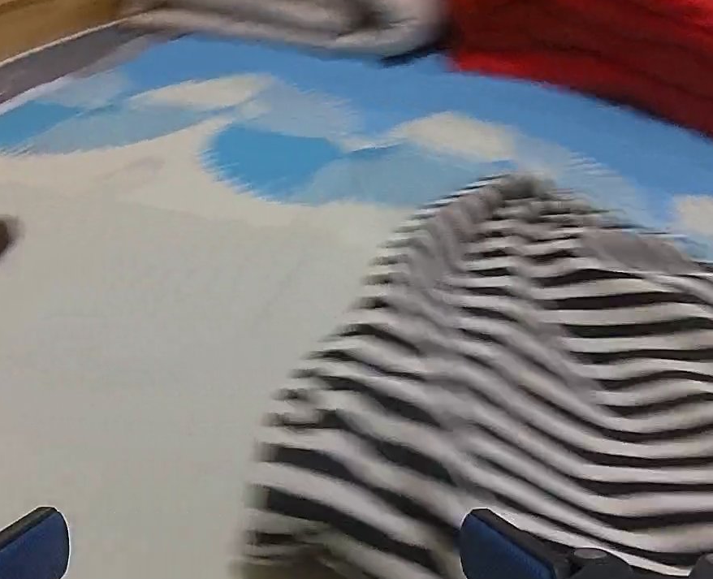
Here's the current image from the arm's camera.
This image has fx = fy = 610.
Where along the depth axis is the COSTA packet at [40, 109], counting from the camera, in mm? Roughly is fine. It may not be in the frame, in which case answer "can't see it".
can't see it
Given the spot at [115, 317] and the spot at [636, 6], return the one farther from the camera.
the spot at [636, 6]
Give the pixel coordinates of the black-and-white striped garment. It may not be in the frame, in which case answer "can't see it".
[593, 386]
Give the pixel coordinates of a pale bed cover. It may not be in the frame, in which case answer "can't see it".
[123, 352]
